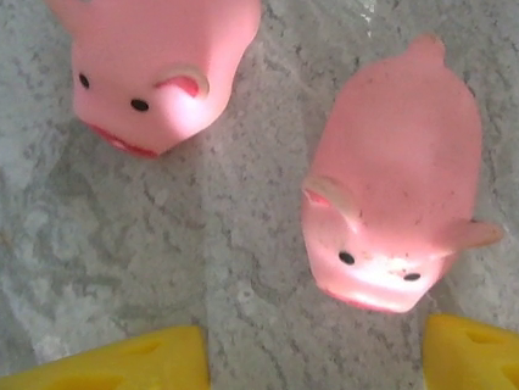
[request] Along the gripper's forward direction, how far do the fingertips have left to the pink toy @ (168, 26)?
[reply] 16 millimetres
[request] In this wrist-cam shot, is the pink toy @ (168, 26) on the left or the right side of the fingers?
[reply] left
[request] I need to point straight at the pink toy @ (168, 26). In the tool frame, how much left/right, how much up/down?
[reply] left by 25 millimetres; up by 58 millimetres
